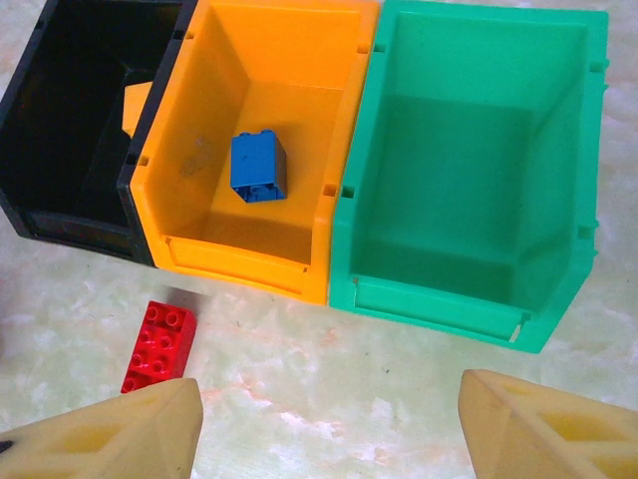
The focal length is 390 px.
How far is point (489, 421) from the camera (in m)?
0.077
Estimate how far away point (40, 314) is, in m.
0.304
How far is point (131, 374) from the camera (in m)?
0.260
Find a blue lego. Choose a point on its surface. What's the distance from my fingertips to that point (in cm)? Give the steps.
Where the fingertips would meet: pixel (329, 392), depth ~ 9.3 cm
Blue lego: pixel (258, 167), depth ~ 26.3 cm
Ahead = object depth - fingertip depth = 26.3 - 9.3 = 17.0 cm
Right of the fingertips ~ -4.4 cm
Down from the fingertips ~ -8.6 cm
Straight-line distance = sqrt(ahead**2 + right**2 + down**2) = sqrt(17.0**2 + (-4.4)**2 + (-8.6)**2) = 19.6 cm
